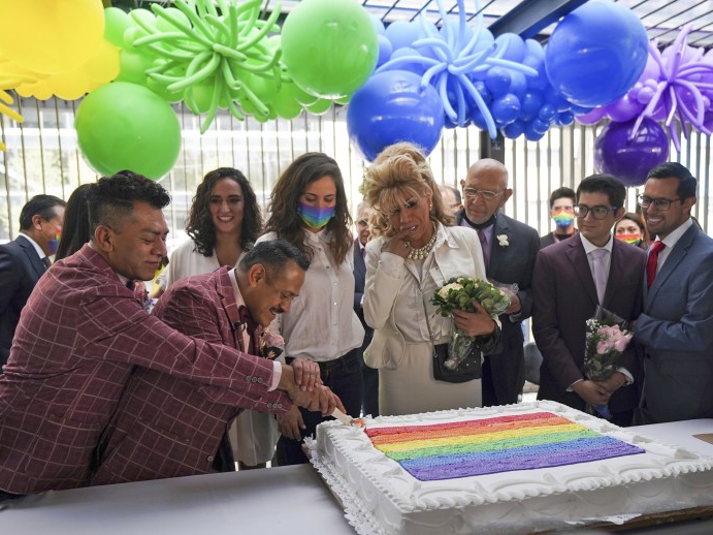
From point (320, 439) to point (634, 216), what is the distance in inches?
141

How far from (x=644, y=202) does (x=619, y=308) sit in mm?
439

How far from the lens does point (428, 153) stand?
9.88ft

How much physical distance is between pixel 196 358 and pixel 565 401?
5.58ft

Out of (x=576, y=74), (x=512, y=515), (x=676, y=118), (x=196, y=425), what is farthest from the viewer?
(x=676, y=118)

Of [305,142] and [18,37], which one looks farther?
[305,142]

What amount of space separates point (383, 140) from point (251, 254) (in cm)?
131

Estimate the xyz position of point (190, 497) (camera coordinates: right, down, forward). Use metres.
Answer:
(-0.41, 0.57, 1.60)

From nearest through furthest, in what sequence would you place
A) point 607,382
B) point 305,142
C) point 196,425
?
point 196,425, point 607,382, point 305,142

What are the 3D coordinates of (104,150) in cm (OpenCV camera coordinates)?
(-109, -51, 278)

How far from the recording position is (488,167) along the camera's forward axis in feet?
9.23

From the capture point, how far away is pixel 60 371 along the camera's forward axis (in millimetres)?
1554

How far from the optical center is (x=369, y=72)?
281cm

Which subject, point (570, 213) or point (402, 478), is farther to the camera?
point (570, 213)

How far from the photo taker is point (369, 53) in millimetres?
2685

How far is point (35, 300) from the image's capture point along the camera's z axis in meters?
1.57

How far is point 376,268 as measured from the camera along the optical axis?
232 centimetres

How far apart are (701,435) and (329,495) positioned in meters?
1.26

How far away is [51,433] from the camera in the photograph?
5.14 ft

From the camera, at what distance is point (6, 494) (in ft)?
5.28

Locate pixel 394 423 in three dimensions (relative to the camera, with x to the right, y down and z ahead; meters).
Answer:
(0.12, 0.48, 1.94)

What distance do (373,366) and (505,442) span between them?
67 centimetres

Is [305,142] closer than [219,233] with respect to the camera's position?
No
